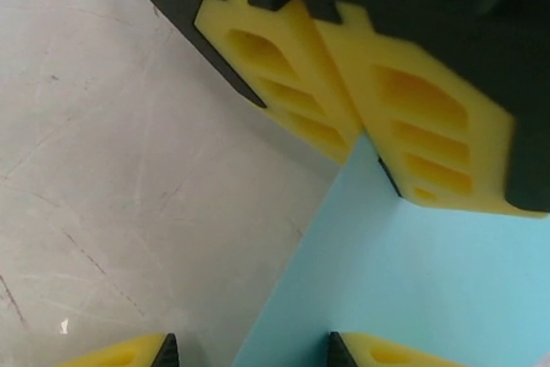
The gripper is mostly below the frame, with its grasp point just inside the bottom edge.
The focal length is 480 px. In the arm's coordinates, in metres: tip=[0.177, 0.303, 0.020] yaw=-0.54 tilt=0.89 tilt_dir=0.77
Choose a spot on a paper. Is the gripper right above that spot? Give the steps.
Paper: pixel (446, 284)
Where the gripper would land: (253, 358)
Error right in the picture ≈ 0.052 m
Error up in the picture ≈ 0.017 m
Picture right, in the arm's axes = (cos(yaw), sin(yaw)) = (cos(-0.54), sin(-0.54)) = (0.858, -0.514)
Picture up, in the arm's axes = (-sin(yaw), cos(yaw)) = (0.514, 0.858)
Move = error right × picture right + error up × picture up = 0.052 × (0.858, -0.514) + 0.017 × (0.514, 0.858) = (0.053, -0.012) m
Target = tip + move = (0.177, 0.303) + (0.053, -0.012) = (0.230, 0.291) m
Distance to move = √(0.053² + (-0.012)²) = 0.054 m
Lined up (within 0.02 m)? 0.054 ≥ 0.02, so no
